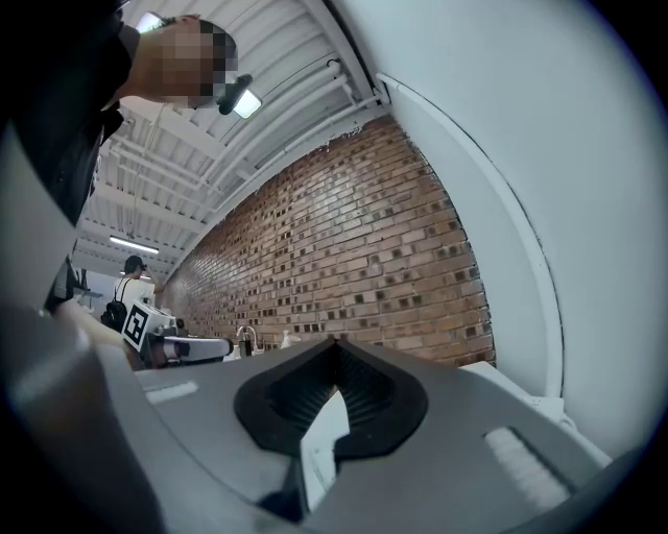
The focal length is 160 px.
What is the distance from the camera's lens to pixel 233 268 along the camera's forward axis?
1.415m

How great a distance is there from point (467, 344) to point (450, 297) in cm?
21.7

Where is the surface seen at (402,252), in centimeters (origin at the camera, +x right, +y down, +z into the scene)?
(30.3, -3.8, 72.7)

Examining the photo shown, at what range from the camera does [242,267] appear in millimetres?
1329

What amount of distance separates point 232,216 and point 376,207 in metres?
1.825

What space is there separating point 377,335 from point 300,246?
0.723m

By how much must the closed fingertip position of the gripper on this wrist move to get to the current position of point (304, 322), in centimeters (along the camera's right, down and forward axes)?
(-20.3, 31.7, 78.0)

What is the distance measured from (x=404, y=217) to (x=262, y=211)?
1272 millimetres

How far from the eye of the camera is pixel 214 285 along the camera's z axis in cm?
157.4

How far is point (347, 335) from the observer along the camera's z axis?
0.756 metres

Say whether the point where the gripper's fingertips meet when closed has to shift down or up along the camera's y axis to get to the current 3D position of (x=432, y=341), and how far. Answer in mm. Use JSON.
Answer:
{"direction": "down", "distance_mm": 295}

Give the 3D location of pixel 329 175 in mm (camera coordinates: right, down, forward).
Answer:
(-76, -633, 1084)

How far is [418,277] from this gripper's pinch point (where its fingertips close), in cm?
66.9

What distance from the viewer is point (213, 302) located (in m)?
1.500

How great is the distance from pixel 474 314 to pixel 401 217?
0.568 metres

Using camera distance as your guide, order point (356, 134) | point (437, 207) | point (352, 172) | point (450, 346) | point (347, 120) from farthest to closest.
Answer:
point (347, 120), point (356, 134), point (352, 172), point (437, 207), point (450, 346)

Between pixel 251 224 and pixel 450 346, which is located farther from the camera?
pixel 251 224

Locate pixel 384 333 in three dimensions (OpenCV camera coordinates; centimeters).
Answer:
(21.0, 33.8, 67.8)

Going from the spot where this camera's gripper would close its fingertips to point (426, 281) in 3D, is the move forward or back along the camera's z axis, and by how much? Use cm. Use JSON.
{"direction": "forward", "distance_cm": 54.2}

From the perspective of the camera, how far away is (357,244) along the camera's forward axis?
0.847 m

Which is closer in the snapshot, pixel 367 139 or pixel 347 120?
pixel 367 139

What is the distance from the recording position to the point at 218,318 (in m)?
1.377

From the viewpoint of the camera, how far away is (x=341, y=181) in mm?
1011

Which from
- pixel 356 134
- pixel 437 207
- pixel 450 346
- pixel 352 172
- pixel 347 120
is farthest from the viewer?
pixel 347 120

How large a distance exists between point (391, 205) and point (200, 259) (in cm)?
279.9

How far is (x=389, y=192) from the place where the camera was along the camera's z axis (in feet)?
2.719

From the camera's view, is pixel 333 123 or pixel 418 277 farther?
pixel 333 123
